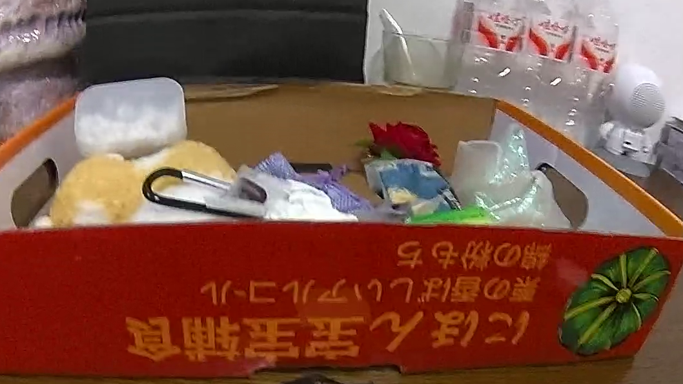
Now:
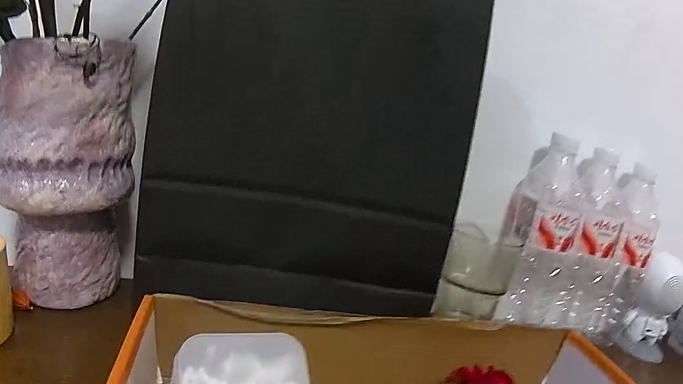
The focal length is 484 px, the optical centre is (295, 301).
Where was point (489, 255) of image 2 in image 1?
[439, 61]
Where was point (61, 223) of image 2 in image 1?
[29, 73]
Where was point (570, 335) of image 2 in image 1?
[500, 103]
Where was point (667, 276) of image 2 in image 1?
[637, 83]
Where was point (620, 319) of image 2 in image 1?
[593, 128]
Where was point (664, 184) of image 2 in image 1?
out of view
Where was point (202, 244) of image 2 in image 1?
[143, 63]
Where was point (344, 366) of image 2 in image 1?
[261, 137]
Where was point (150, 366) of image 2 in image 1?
hidden
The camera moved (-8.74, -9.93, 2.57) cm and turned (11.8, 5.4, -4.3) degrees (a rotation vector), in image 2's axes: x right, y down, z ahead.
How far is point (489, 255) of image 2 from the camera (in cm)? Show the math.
Same point in image 1: (439, 61)
Lens distortion: too large to triangulate
Estimated depth ≈ 48.3 cm
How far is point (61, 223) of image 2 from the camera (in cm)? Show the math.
Same point in image 1: (29, 73)
Lens distortion: too large to triangulate
Estimated depth ≈ 37.6 cm
